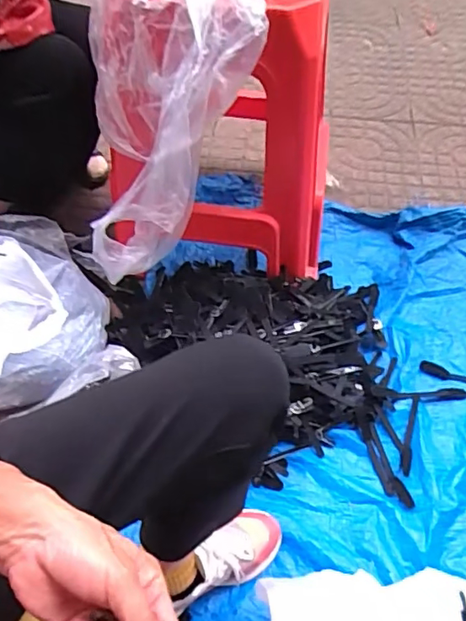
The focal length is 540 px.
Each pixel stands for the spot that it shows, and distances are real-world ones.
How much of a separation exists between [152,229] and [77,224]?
0.39 m

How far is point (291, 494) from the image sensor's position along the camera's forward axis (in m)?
0.83

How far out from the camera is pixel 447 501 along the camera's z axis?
0.81 metres

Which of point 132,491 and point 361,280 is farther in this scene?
point 361,280

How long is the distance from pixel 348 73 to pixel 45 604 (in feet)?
5.45

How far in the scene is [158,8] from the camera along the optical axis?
2.423ft

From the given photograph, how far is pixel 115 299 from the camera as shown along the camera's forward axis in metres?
1.04

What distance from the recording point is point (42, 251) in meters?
1.04

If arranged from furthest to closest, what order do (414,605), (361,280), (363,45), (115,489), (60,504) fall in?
(363,45) → (361,280) → (414,605) → (115,489) → (60,504)

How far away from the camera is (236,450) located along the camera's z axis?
45.2cm

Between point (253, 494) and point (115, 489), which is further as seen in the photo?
point (253, 494)

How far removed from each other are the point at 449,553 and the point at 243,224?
607 mm

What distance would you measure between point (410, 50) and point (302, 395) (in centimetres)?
135.0

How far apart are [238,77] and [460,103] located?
102.1 cm

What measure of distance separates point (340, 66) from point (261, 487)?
134.6cm

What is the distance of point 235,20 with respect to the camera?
0.72m

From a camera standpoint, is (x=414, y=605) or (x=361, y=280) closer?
(x=414, y=605)

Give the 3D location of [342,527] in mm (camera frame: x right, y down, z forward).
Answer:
(163, 324, 791)

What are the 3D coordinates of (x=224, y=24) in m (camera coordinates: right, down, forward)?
(-0.012, -0.371, 0.724)

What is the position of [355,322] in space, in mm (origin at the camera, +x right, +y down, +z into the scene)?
(227, 24, 1007)

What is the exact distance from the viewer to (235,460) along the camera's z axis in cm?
46.0

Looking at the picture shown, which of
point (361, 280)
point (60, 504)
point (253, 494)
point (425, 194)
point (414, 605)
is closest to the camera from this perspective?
point (60, 504)

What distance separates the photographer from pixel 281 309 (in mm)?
939
